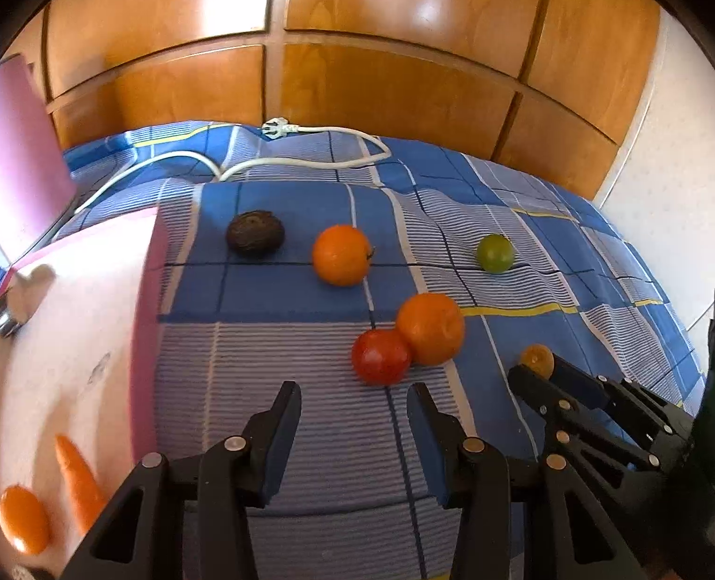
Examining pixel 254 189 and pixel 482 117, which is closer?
pixel 254 189

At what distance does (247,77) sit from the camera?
0.290 metres

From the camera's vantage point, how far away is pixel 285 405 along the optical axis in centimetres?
9.3

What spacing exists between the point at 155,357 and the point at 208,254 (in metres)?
0.089

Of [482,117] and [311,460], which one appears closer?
[311,460]

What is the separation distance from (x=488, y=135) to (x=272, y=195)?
401 mm

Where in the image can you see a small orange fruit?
(23, 518)

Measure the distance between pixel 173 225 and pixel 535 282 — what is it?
318mm

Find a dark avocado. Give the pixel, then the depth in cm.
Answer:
(255, 232), 18.6 cm

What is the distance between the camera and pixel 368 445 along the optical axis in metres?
0.122

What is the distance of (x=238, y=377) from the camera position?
134 millimetres

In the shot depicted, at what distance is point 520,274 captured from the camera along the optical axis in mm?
231

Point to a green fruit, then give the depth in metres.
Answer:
(494, 253), 0.214 metres

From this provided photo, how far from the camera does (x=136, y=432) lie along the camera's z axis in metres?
0.079

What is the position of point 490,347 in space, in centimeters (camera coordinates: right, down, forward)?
(8.9, 3.7, 17.4)

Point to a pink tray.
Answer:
(147, 314)

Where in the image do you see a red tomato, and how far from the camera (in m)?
[381,356], 0.134 m

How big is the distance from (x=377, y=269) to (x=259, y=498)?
16.8cm

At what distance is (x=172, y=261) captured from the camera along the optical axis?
0.588ft

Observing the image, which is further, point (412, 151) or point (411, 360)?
point (412, 151)

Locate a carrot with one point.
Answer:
(78, 483)

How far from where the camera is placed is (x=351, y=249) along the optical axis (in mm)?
172

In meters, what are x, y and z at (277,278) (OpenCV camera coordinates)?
(-0.052, -0.008, 0.185)
